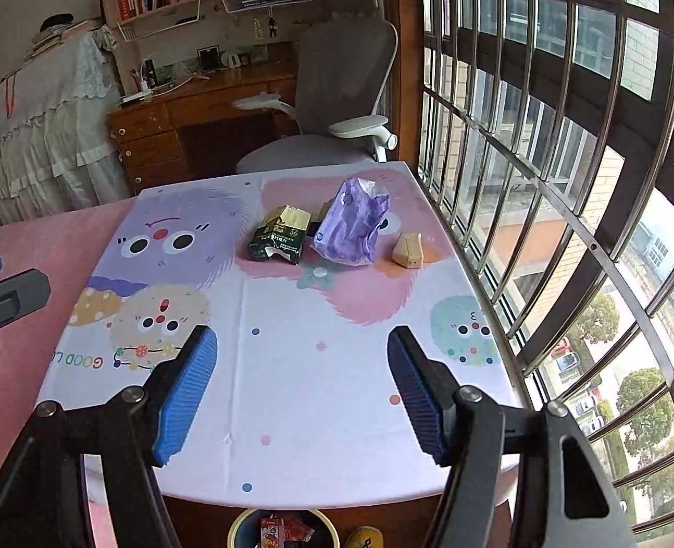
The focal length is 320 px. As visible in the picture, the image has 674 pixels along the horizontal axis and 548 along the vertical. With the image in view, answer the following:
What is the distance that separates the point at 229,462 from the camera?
30.4 centimetres

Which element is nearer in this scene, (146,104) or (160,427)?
(160,427)

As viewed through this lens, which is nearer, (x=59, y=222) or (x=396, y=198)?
(x=396, y=198)

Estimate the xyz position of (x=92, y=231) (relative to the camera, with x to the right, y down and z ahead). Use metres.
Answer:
(-0.816, -0.127, 0.845)

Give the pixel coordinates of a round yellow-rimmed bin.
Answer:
[283,547]

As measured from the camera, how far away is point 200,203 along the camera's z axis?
664mm

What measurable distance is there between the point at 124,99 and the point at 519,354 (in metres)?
2.122

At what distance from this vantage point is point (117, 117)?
1.261 metres

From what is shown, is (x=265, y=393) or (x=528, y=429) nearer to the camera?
(x=528, y=429)

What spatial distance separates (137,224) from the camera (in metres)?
0.615

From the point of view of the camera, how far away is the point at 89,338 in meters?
0.407

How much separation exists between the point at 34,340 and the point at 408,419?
884mm

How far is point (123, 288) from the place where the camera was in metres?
0.487

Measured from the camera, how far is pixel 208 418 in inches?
13.43

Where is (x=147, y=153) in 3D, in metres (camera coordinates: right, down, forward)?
(-1.037, -0.651, 1.449)

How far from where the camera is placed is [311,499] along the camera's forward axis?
0.280 m

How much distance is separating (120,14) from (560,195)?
2.206 m

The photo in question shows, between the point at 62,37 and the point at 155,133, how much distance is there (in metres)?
0.995
